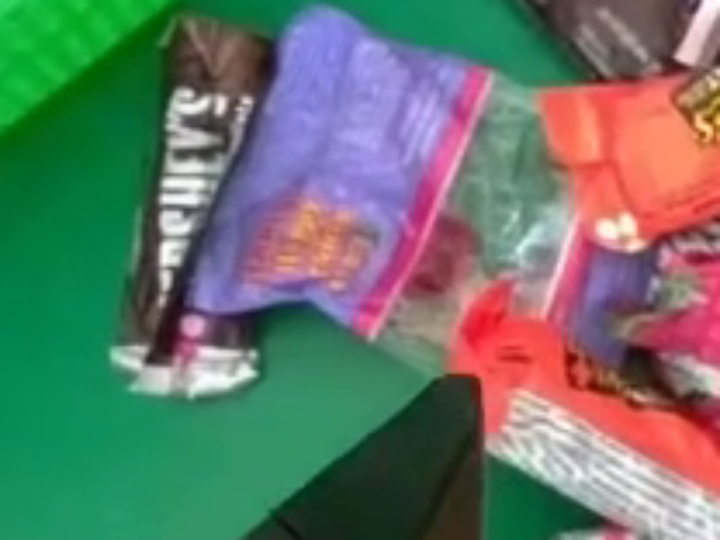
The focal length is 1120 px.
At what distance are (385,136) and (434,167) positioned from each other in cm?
1.2

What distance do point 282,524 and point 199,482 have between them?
17.2 centimetres

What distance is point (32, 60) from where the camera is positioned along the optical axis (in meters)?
0.235

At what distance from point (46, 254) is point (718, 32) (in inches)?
6.00

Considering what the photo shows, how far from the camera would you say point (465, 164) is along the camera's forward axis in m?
0.239

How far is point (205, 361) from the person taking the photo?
23.8 centimetres

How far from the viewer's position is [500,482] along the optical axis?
0.232 m

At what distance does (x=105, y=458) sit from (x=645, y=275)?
120 millimetres

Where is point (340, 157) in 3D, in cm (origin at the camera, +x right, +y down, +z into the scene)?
(-0.3, -2.4, 23.6)

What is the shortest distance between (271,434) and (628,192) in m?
0.090

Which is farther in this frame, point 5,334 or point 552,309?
point 5,334

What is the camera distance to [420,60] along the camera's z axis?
247 millimetres

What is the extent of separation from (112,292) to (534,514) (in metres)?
0.103

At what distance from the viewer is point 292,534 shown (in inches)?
2.86

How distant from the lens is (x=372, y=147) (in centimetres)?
23.7

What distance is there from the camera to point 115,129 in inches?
10.16

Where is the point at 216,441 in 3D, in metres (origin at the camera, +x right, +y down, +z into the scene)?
(-0.029, 0.036, 0.242)

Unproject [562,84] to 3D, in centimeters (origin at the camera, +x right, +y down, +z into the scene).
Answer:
(4.6, -4.2, 24.7)

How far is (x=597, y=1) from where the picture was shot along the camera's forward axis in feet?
0.775
